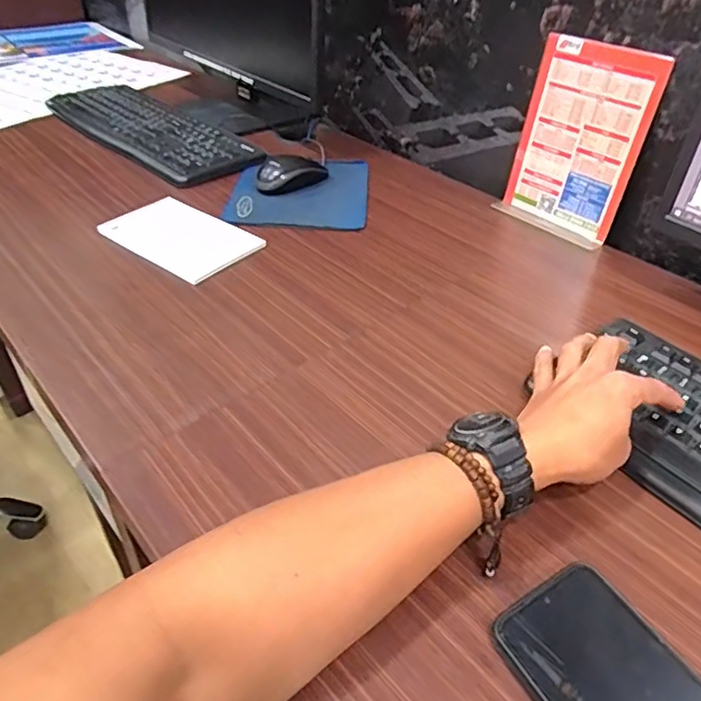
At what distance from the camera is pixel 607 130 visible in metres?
0.643

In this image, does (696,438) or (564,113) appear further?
(564,113)

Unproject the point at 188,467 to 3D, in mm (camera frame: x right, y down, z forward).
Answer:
(-119, 86, 430)

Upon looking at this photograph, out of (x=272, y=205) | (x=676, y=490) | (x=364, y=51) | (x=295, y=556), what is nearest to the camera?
(x=295, y=556)

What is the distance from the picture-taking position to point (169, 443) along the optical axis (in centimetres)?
43.6

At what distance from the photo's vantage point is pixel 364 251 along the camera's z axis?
2.205 ft

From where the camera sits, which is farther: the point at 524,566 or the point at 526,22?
the point at 526,22

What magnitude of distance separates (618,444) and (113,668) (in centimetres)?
31.0

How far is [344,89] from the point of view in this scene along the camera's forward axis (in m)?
0.965

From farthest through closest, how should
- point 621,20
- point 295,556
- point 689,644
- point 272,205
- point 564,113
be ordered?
point 272,205 > point 564,113 > point 621,20 > point 689,644 > point 295,556

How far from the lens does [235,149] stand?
0.835 m

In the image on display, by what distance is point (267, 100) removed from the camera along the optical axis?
102.3 cm

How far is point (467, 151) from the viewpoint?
83.1 cm

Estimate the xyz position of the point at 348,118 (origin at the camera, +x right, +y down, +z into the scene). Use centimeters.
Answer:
(-0.2, -40.4, 97.2)

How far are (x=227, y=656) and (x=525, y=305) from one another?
1.508ft

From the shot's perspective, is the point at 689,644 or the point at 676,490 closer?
the point at 689,644

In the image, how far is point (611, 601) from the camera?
32.5 centimetres

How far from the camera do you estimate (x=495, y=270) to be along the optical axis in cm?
66.5

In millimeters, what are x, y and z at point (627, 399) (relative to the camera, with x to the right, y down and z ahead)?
(188, 33, 382)

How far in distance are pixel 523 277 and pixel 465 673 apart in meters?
0.450

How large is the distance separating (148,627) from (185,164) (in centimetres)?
67.7

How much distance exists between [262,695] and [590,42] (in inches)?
27.37

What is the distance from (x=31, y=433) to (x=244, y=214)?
38.87 inches
